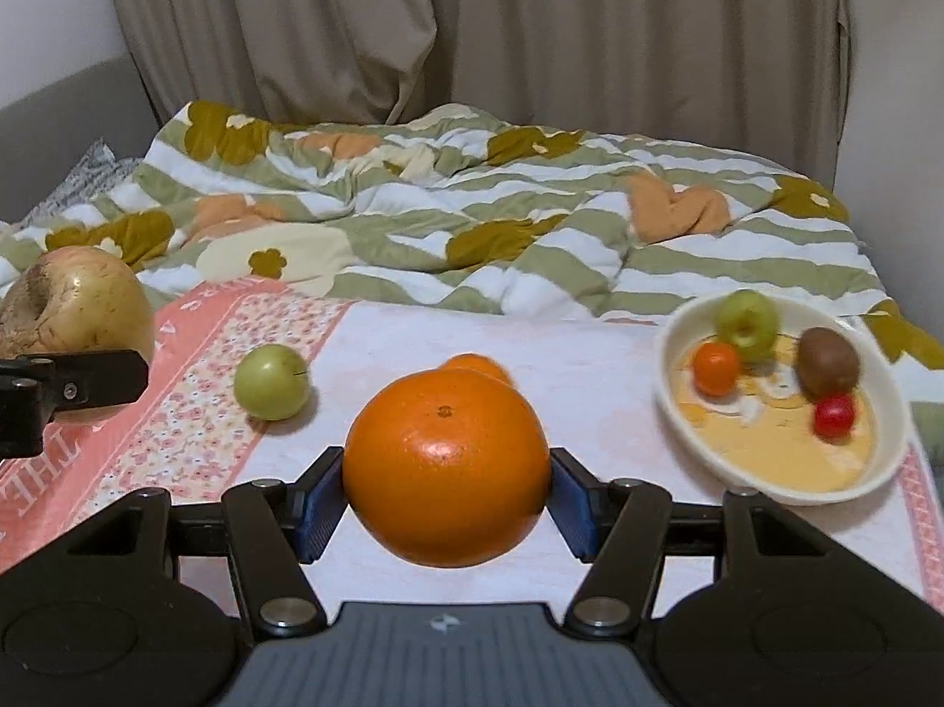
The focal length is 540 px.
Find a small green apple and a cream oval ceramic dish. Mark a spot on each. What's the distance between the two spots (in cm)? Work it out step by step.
Small green apple: pixel (270, 383), depth ~ 34.3 cm
Cream oval ceramic dish: pixel (692, 325), depth ~ 36.8 cm
Difference in the image plane ~ 30.2 cm
Depth difference = 36.8 - 34.3 = 2.5 cm
Total distance = sqrt(difference in the image plane**2 + depth difference**2) = sqrt(30.2**2 + 2.5**2) = 30.3 cm
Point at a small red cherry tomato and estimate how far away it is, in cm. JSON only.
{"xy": [835, 415], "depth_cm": 28.1}
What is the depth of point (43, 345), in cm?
14.4
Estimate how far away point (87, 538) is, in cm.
6.7
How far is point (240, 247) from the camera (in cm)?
87.7
